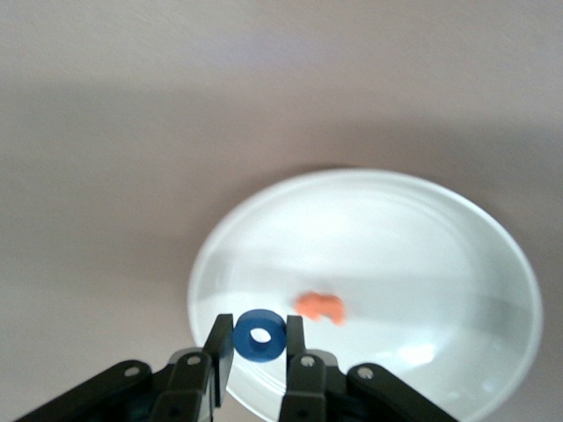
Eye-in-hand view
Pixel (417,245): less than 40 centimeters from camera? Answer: yes
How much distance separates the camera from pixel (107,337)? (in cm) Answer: 26.3 centimeters
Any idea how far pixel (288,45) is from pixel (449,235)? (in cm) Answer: 13.2 centimeters
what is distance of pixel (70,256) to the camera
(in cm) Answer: 23.8 centimeters
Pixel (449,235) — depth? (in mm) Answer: 187 millimeters
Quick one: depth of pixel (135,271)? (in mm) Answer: 235 millimeters
